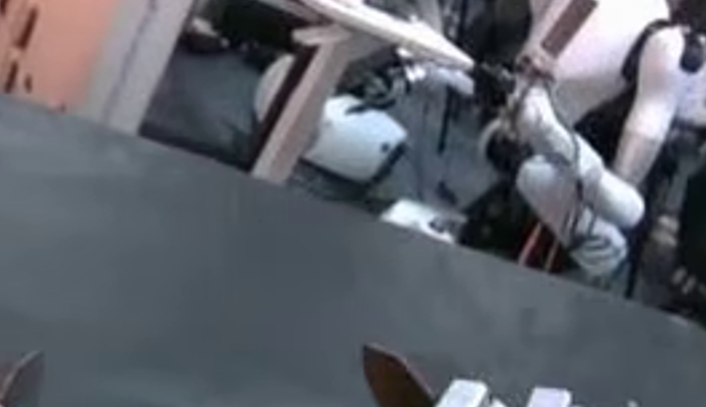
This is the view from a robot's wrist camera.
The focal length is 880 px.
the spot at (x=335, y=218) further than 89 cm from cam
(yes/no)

No

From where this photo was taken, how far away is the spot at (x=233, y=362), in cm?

45.8 cm

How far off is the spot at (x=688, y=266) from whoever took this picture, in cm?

336.6 cm

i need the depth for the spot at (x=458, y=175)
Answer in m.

4.031 m

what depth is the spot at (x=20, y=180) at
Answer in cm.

48.9 cm

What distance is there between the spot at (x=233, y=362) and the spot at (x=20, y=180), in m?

0.166 m

